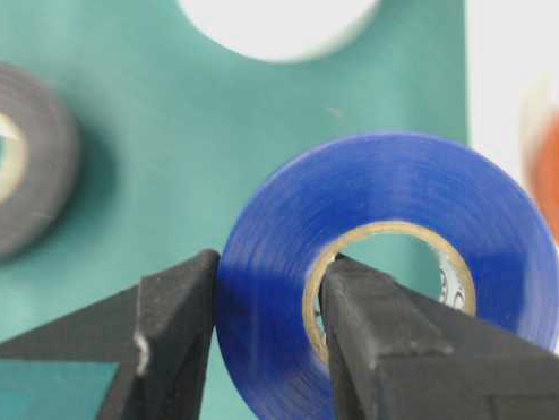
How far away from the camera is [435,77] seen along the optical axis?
0.871 ft

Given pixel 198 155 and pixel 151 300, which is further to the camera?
pixel 198 155

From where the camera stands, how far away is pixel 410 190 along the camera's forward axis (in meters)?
0.14

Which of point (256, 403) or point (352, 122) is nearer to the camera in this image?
point (256, 403)

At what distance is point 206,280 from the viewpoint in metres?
0.14

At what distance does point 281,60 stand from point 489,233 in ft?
0.46

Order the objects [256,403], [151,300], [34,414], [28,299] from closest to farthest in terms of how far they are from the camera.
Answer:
[34,414] → [151,300] → [256,403] → [28,299]

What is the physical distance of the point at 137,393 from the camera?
89 mm

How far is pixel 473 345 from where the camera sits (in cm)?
9.3

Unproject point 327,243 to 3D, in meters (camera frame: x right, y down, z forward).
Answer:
(0.010, 0.007, 0.146)

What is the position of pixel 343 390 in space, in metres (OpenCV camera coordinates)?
(0.011, 0.031, 0.124)

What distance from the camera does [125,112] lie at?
260 millimetres

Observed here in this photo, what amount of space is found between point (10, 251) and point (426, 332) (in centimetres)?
16.8

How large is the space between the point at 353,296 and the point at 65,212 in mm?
157

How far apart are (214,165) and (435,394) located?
0.18 meters

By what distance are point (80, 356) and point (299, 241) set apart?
0.07m

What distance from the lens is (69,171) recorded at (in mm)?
239

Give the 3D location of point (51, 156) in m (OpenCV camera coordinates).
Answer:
(-0.073, -0.017, 0.236)

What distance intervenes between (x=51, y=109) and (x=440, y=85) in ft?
0.44

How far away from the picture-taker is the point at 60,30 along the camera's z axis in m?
0.27

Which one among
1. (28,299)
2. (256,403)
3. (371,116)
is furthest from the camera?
(371,116)

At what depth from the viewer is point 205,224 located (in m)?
0.25
